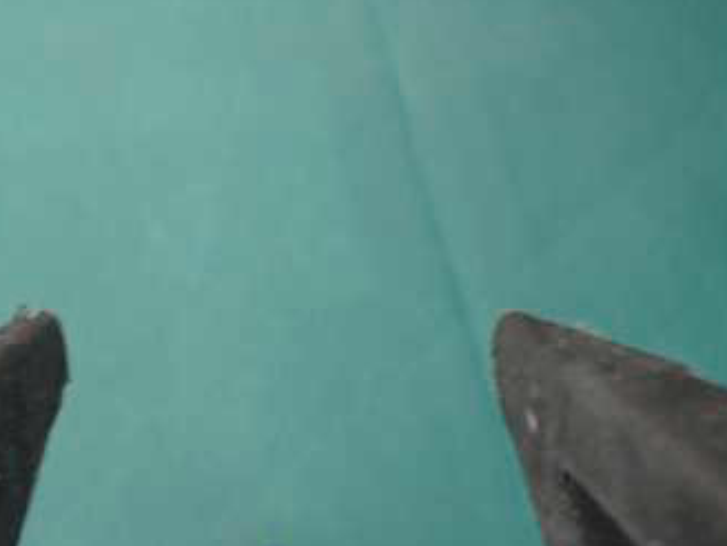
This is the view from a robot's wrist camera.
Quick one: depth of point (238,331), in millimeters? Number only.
324

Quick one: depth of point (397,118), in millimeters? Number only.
363

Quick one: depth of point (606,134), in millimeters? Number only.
368

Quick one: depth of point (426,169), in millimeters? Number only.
355

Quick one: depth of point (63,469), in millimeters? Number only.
300

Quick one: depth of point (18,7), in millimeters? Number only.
369

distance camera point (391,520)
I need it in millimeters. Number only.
303

